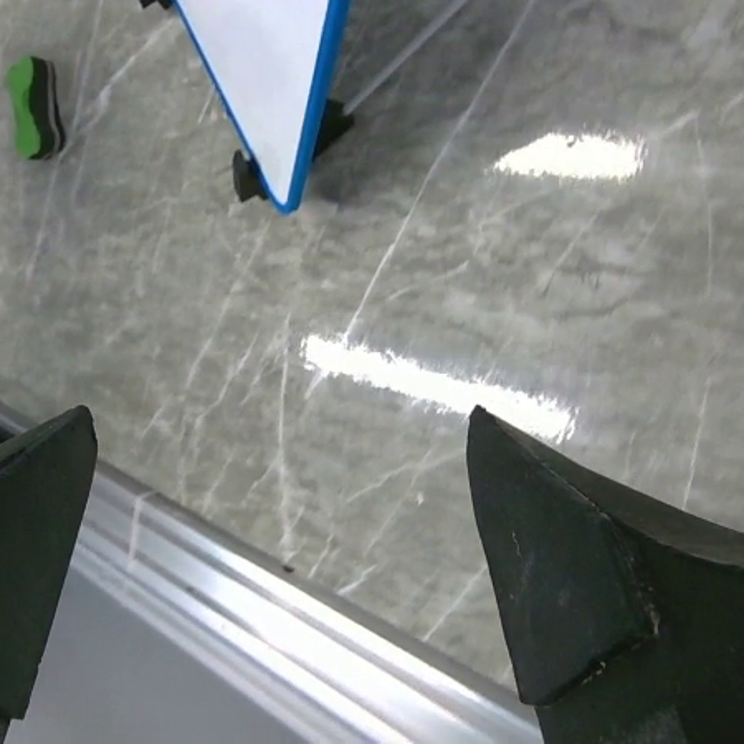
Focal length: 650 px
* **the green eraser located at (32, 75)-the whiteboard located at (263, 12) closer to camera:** The whiteboard
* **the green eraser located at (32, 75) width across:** 3.3 centimeters
